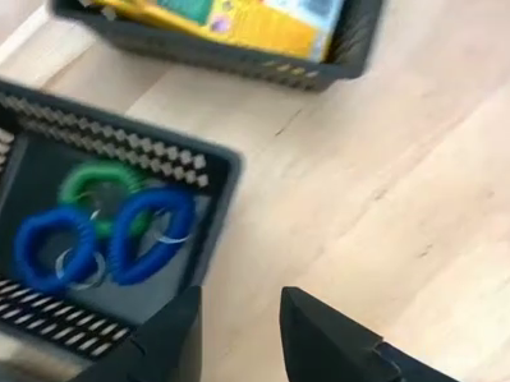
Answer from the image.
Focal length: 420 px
Input: With respect to the small black basket @ 9,136, is the yellow packet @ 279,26 on the right or the left as seen in the photo?
Output: right
Input: Based on this camera view, which vertical direction (down or up) increases the gripper's clearance from the yellow packet?
Output: down
Input: Down or up in the picture: which way must the yellow packet go to end up at the small black basket @ 9,136?
Output: down
Input: If the gripper moves 20 cm forward, will its fingertips undershoot the yellow packet? (Y/N)
Output: N
Input: Does forward motion of 31 cm put the gripper's fingertips on the far side of the point level with the small black basket @ 9,136? (Y/N)
Output: Y
